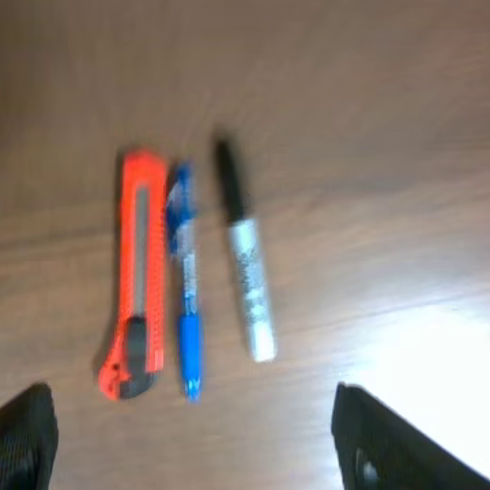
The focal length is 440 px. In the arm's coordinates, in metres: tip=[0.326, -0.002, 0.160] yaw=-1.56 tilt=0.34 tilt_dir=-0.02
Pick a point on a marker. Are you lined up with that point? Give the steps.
Marker: pixel (242, 223)
Spot straight below the gripper: (195, 275)
Gap right in the image ≈ 0.028 m
Gap up in the image ≈ 0.032 m
Image right, in the arm's axes = (cos(yaw), sin(yaw)) = (cos(-1.56), sin(-1.56)) = (0.011, -1.000)
Image up, in the arm's axes = (-sin(yaw), cos(yaw)) = (1.000, 0.011)
Move = gap right * image right + gap up * image up = 0.028 * (0.011, -1.000) + 0.032 * (1.000, 0.011) = (0.032, -0.028) m
Target = tip + move = (0.326, -0.002) + (0.032, -0.028) = (0.358, -0.030) m
Distance to move = sqrt(0.032^2 + (-0.028)^2) = 0.043 m
Lined up (within 0.02 m)? 0.043 >= 0.02, so no
